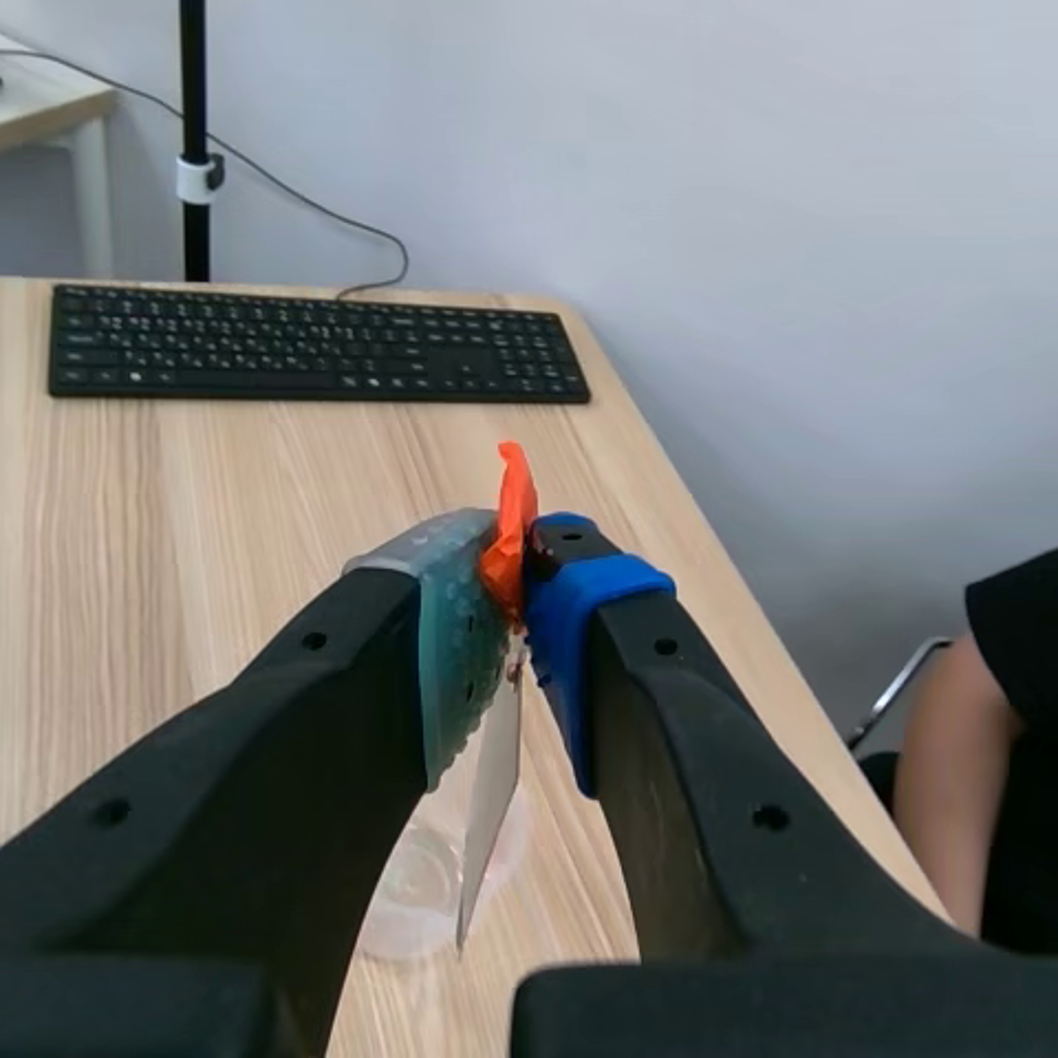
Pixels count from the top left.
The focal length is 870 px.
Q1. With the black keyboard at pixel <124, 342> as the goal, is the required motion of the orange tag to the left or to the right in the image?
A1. Left

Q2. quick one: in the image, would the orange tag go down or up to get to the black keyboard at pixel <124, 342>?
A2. Up

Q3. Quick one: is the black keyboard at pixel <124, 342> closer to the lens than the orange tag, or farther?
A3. Farther

